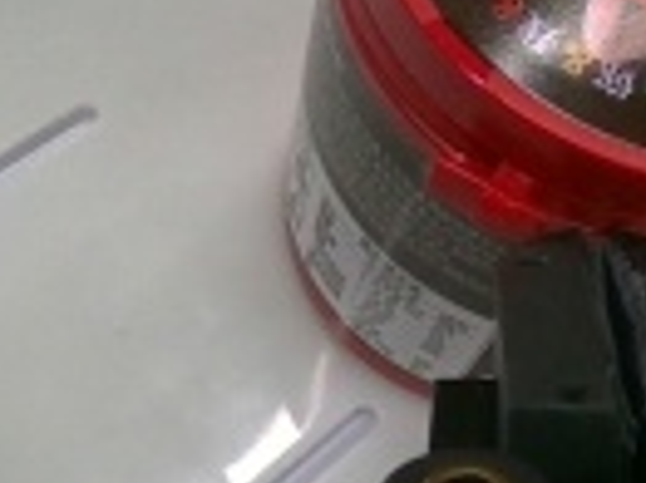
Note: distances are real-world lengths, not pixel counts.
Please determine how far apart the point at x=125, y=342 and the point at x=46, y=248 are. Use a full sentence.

The point at x=125, y=342 and the point at x=46, y=248 are 19 millimeters apart.

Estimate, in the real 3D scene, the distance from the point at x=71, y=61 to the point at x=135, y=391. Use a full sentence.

The point at x=71, y=61 and the point at x=135, y=391 are 56 millimeters apart.

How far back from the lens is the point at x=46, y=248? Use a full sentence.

From the viewpoint of this photo, the point at x=46, y=248 is 167 millimeters away.

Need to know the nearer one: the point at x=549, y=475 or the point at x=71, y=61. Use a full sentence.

Of the point at x=549, y=475 and the point at x=71, y=61, nearest the camera position is the point at x=549, y=475.

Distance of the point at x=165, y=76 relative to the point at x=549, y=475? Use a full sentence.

The vector from the point at x=549, y=475 to the point at x=165, y=76 has a length of 120 millimeters.

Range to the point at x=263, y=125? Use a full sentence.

The point at x=263, y=125 has a depth from the camera of 178 millimeters.

